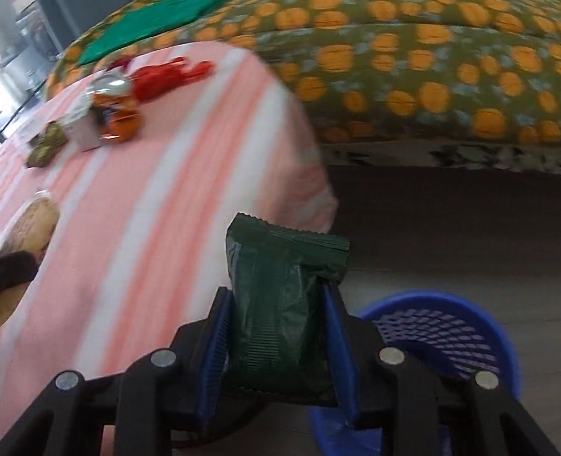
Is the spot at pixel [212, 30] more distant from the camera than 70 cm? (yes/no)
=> no
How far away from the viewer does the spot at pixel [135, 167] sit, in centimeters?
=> 28.6
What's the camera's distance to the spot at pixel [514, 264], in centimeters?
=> 58.5
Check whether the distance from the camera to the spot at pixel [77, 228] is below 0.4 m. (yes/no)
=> yes
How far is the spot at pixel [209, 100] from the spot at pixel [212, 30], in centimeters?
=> 24.9
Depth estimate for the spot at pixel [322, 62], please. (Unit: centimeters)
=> 42.1
